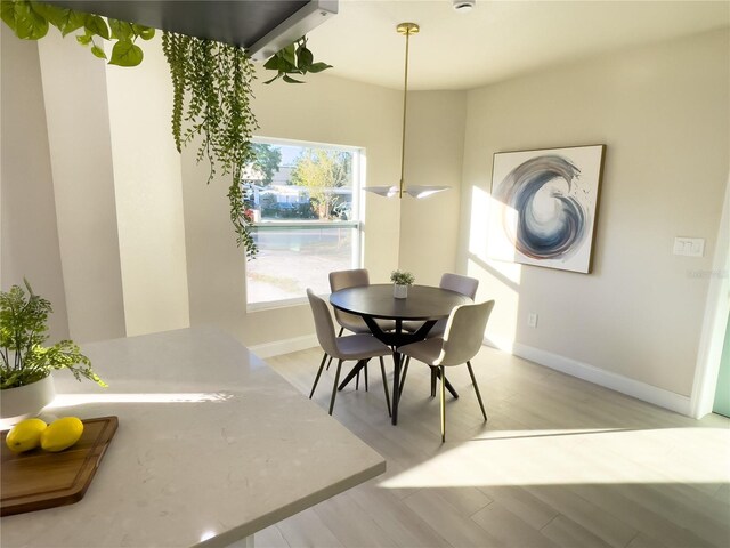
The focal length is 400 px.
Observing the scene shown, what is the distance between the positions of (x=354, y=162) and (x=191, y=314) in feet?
7.11

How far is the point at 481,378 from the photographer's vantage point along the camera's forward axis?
342 cm

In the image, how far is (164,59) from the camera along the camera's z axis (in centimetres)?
269

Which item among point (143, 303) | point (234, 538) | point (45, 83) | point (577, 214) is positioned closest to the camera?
point (234, 538)

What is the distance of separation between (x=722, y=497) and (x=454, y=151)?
3.38 meters

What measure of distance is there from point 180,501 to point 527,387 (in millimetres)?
3045

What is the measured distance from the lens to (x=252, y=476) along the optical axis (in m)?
0.85

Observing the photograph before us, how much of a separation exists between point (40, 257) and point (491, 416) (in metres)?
2.98

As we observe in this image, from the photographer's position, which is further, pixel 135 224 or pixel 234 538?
pixel 135 224

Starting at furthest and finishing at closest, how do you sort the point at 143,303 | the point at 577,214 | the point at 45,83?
the point at 577,214 > the point at 143,303 > the point at 45,83

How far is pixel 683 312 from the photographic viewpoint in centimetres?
283

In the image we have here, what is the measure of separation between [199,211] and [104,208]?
0.88 metres

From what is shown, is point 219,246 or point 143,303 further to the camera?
point 219,246

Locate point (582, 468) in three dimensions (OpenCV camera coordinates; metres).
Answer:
(1.24, 1.11, 2.27)

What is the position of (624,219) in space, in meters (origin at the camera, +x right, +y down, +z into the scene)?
(2.02, -0.42, 3.09)

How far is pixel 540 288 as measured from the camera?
3.68 metres

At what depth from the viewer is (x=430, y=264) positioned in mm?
4395

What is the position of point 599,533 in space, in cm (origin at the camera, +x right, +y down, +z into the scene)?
(108, 119, 183)

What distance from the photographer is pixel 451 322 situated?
241 centimetres

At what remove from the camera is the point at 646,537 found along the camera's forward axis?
1812 millimetres

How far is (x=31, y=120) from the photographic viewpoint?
2137 millimetres

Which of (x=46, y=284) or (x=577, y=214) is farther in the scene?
(x=577, y=214)

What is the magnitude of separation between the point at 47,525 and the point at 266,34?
3.29ft
